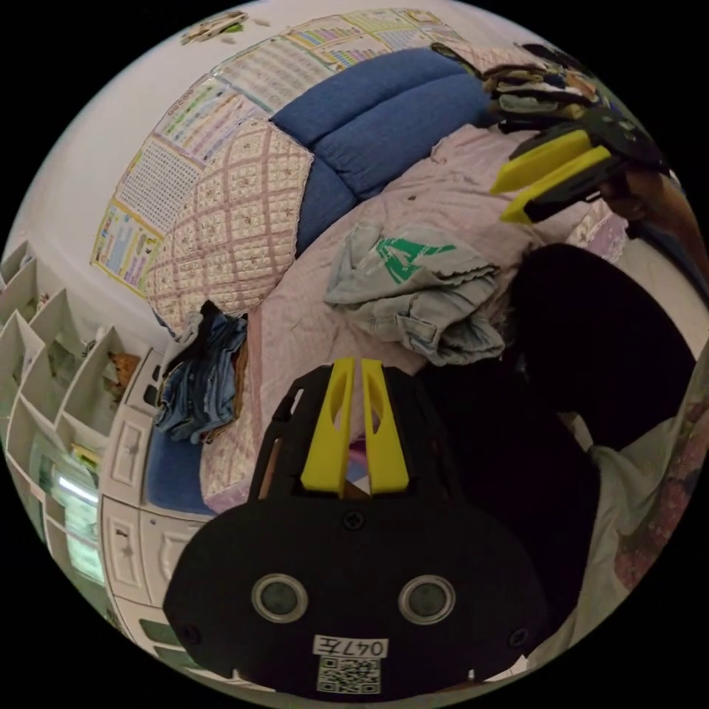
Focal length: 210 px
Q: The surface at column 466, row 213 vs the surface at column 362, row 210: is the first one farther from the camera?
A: no
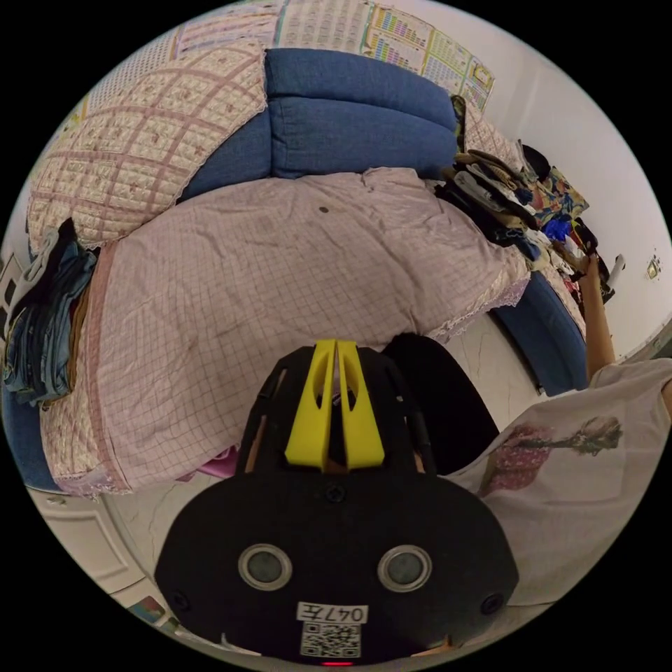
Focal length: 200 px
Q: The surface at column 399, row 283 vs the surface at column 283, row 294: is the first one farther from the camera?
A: yes
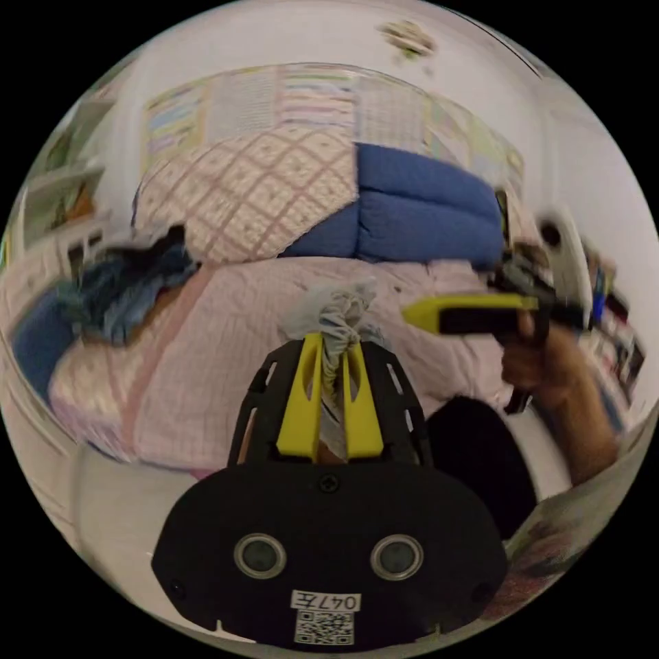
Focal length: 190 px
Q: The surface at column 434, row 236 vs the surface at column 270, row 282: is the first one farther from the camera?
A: yes
